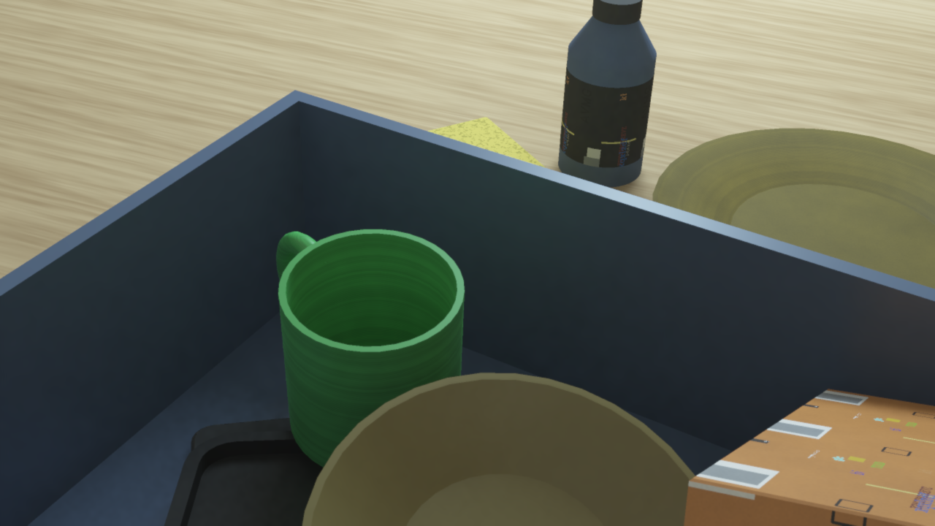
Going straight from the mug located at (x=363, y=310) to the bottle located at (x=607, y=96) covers 259mm.
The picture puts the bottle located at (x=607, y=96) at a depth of 746mm.
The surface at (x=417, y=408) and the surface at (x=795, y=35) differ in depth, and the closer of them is the surface at (x=417, y=408).
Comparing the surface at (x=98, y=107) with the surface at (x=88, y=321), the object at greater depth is the surface at (x=98, y=107).
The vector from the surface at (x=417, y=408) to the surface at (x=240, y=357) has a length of 200mm.
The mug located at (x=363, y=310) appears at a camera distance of 563mm.
